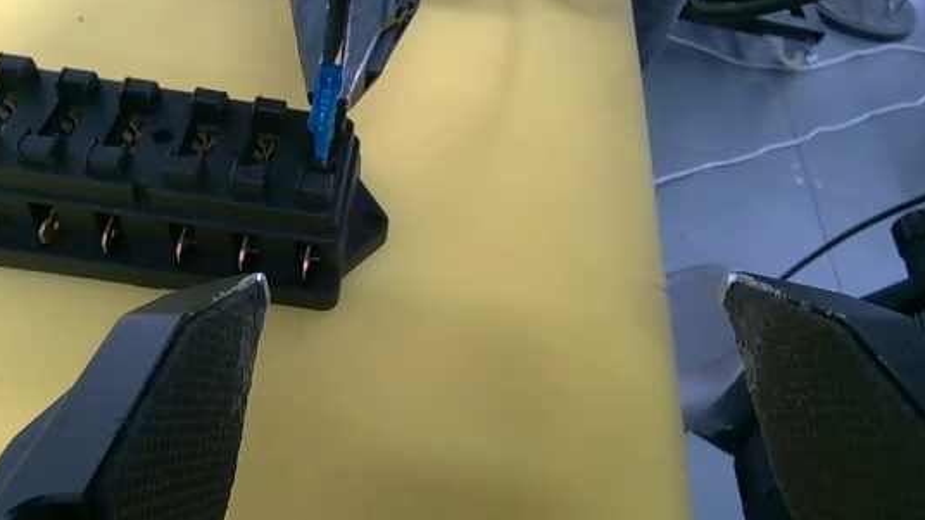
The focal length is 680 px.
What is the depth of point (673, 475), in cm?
16.7
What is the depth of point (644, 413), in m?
0.176
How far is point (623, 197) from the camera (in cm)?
22.5
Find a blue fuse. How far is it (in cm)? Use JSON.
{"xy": [325, 101], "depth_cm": 15.4}
